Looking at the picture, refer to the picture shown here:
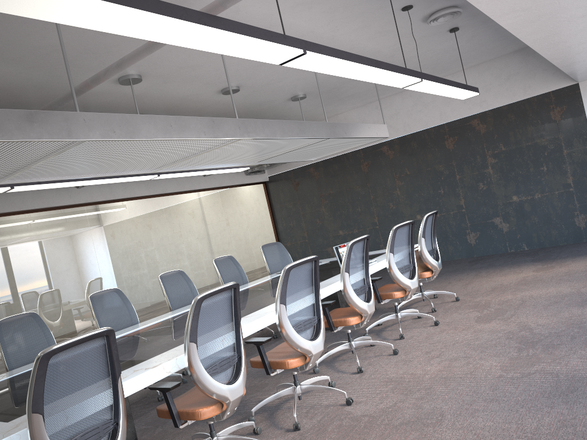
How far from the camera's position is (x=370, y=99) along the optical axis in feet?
32.2

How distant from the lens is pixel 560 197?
8470 mm

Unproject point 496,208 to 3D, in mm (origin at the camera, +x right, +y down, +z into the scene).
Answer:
(3618, -210, 9076)

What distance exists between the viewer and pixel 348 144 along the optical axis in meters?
7.30

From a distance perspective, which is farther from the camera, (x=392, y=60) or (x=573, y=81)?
(x=573, y=81)

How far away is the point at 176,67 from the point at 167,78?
12.6 inches

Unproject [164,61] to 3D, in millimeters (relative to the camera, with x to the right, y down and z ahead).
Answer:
(-1332, -1647, 5262)

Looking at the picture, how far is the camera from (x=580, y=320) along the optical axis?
453 centimetres

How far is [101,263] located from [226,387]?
5.76m

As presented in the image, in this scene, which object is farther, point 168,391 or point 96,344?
point 168,391

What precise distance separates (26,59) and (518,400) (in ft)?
15.5

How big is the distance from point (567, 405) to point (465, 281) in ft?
14.7

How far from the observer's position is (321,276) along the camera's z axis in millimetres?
5768

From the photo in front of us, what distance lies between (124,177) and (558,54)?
532 cm

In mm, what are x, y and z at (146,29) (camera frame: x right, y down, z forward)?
(-665, -862, 2300)

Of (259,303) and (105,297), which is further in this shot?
(105,297)

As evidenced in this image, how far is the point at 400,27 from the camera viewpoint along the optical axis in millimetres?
5940

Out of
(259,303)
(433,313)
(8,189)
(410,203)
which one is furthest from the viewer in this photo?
(410,203)

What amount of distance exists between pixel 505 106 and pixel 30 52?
740 cm

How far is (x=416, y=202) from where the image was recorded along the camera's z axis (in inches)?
390

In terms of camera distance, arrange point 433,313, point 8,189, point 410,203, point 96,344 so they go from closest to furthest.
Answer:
1. point 96,344
2. point 8,189
3. point 433,313
4. point 410,203

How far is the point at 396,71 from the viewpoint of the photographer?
4.31m

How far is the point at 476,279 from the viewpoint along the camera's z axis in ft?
24.1
